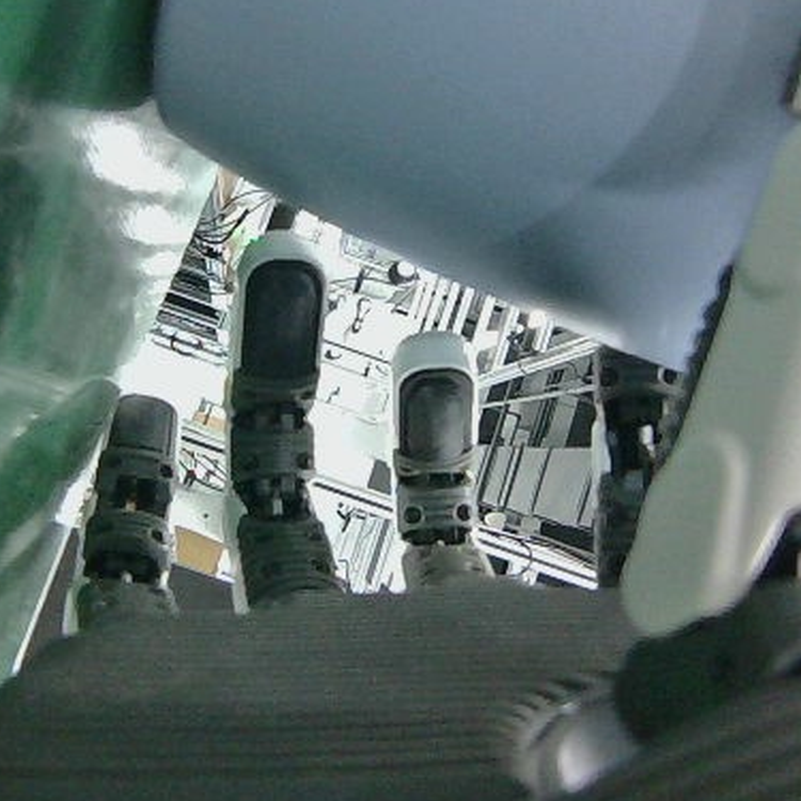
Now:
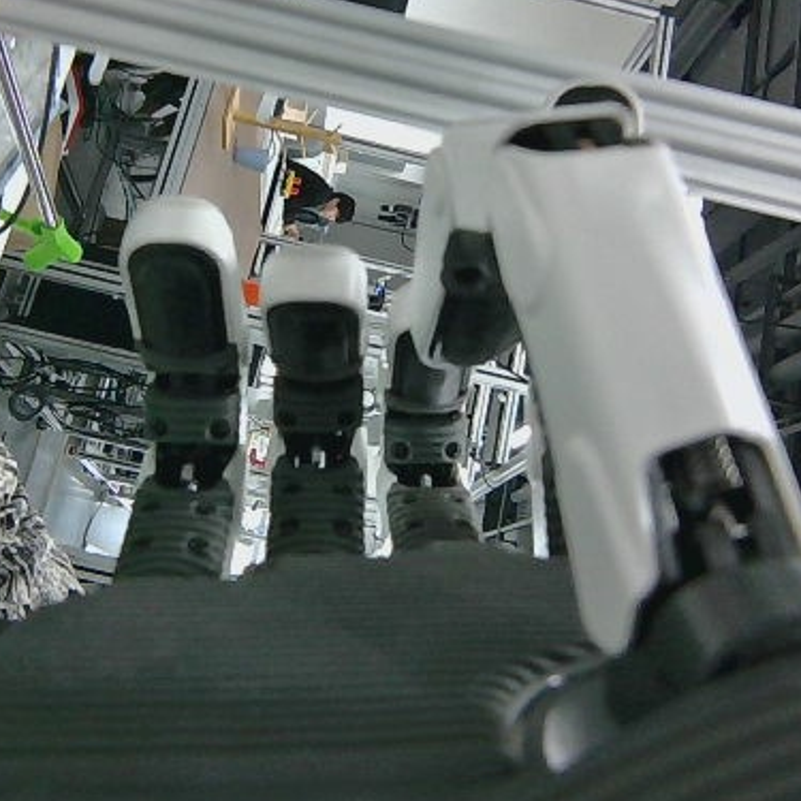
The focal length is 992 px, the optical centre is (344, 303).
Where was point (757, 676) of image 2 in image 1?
on the gripper
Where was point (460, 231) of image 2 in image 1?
moved
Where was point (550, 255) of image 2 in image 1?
moved
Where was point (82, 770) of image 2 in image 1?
on the gripper
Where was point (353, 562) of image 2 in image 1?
on the gripper
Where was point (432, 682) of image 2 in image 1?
on the gripper
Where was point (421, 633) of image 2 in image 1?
on the gripper
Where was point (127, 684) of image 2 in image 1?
on the gripper
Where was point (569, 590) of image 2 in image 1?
on the gripper
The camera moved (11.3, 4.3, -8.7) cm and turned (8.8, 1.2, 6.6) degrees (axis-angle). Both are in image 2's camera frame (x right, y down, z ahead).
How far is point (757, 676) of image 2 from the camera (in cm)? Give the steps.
In image 1: it moves with the camera, so can't triangulate
Estimated depth ≈ 9.1 cm
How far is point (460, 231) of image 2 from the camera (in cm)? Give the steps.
In image 1: it moved, so can't triangulate
Estimated depth ≈ 15.0 cm
